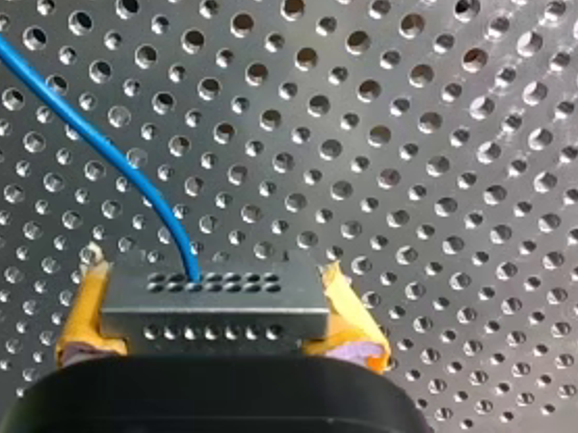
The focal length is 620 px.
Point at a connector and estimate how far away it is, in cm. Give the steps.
Position in the image: (215, 315)
Endpoints: (102, 303), (327, 303)
Size in pixels = 327 - 102 = 225 px
True size ≈ 4.1 cm
Depth = focal length × true size / size in pixels = 620 × 4.1 / 225 = 11.3 cm
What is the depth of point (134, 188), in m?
0.279
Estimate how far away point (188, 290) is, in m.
0.118
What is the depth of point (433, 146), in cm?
25.8
